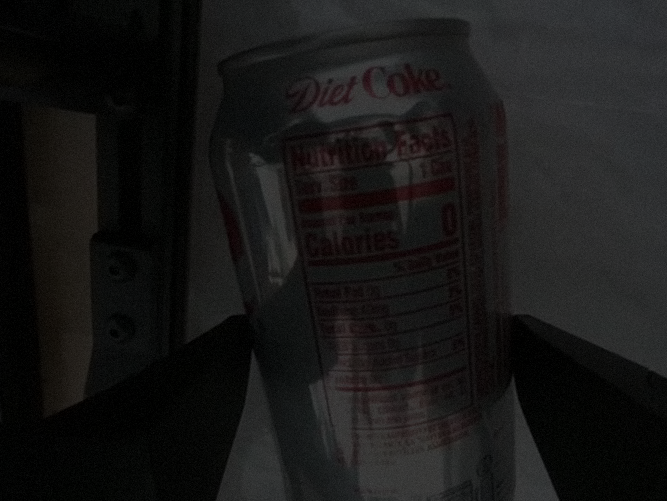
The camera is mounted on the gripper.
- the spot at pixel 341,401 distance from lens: 8.5 cm.
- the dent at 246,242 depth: 8.6 cm.
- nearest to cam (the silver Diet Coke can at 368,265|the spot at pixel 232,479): The silver Diet Coke can at 368,265.
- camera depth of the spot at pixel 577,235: 13.7 cm.
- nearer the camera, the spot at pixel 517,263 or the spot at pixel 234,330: The spot at pixel 234,330.
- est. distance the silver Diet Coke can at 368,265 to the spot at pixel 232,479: 13.9 cm.
